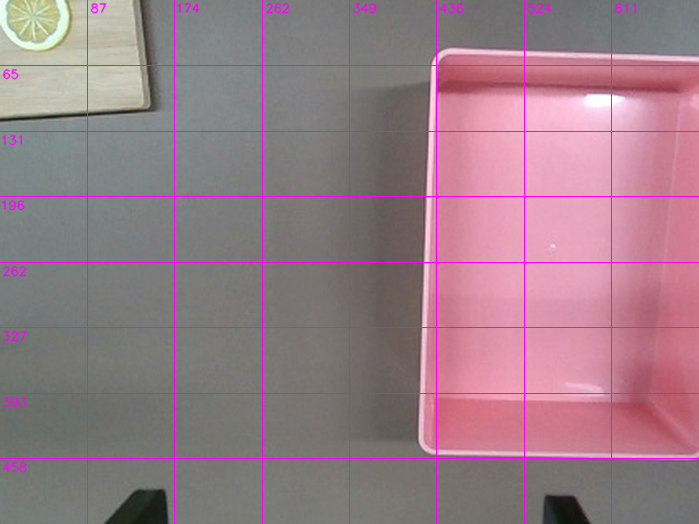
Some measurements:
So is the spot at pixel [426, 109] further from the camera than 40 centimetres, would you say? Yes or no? Yes
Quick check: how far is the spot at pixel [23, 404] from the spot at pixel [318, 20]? Approx. 46.5 centimetres
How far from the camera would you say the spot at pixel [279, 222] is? Approx. 59.9 centimetres
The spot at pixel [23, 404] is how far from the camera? Approx. 64.9 centimetres
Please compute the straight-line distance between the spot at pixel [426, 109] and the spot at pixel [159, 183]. Approx. 25.3 centimetres
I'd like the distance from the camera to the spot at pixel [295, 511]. Approx. 64.5 centimetres
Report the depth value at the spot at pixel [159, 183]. Approx. 60.3 centimetres
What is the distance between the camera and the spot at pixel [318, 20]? Approx. 56.7 centimetres
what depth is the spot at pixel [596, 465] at Approx. 61.1 centimetres
